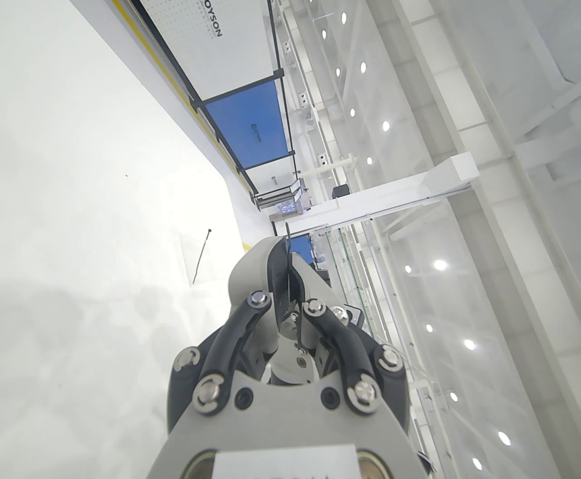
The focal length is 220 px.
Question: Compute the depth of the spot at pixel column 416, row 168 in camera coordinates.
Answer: 362.2 centimetres.

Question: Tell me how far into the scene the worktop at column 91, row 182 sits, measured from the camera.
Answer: 21.9 centimetres.

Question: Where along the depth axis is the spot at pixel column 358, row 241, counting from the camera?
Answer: 570.7 centimetres.

